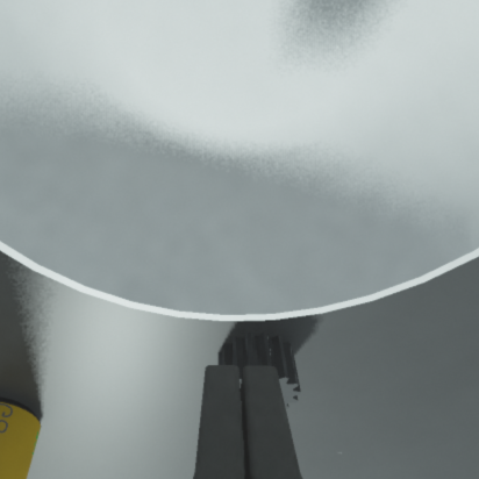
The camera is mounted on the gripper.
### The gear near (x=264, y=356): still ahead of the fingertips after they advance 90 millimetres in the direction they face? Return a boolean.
False

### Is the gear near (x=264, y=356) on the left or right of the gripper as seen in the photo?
Right.

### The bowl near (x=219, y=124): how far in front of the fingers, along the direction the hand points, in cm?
About 6.0 centimetres.

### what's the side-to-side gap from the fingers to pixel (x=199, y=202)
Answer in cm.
Left 1.1 centimetres.

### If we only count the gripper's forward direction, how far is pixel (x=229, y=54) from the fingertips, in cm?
About 6.0 centimetres.

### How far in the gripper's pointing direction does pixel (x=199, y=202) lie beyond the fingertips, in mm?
About 54 millimetres.

